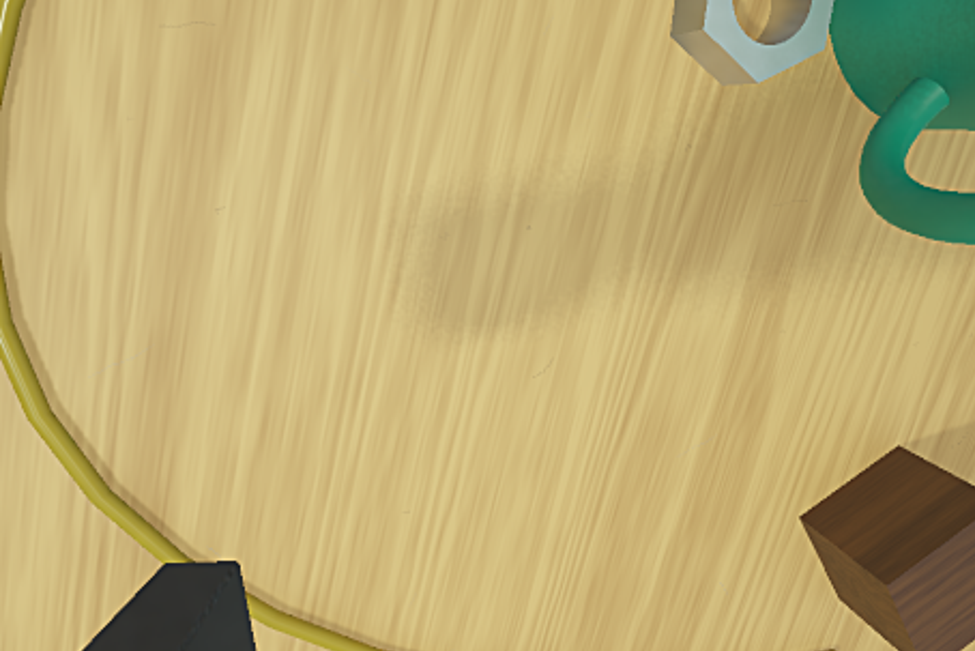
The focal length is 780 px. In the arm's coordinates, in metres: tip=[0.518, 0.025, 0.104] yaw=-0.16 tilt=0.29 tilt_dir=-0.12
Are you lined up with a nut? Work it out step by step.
Nut: at (724, 41)
Spot straight below the gripper: (457, 363)
Offset right in the picture ≈ 0.062 m
Offset up in the picture ≈ 0.073 m
Picture right, in the arm's axes = (cos(yaw), sin(yaw)) = (cos(-0.16), sin(-0.16)) = (0.987, -0.159)
Picture up, in the arm's axes = (-sin(yaw), cos(yaw)) = (0.159, 0.987)
Move = offset right × picture right + offset up × picture up = 0.062 × (0.987, -0.159) + 0.073 × (0.159, 0.987) = (0.073, 0.062) m
New position = tip + move = (0.518, 0.025) + (0.073, 0.062) = (0.591, 0.087) m
Length of the move = √(0.073² + 0.062²) = 0.096 m
Lined up (within 0.02 m)? 0.096 ≥ 0.02, so no
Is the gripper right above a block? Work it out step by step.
Block: at (913, 555)
Spot straight below the gripper: (457, 363)
Offset right in the picture ≈ 0.117 m
Offset up in the picture ≈ -0.059 m
Picture right, in the arm's axes = (cos(yaw), sin(yaw)) = (cos(-0.16), sin(-0.16)) = (0.987, -0.159)
Picture up, in the arm's axes = (-sin(yaw), cos(yaw)) = (0.159, 0.987)
Move = offset right × picture right + offset up × picture up = 0.117 × (0.987, -0.159) + (-0.059) × (0.159, 0.987) = (0.106, -0.077) m
New position = tip + move = (0.518, 0.025) + (0.106, -0.077) = (0.624, -0.052) m
Length of the move = √(0.106² + (-0.077)²) = 0.131 m
Lined up (within 0.02 m)? 0.131 ≥ 0.02, so no
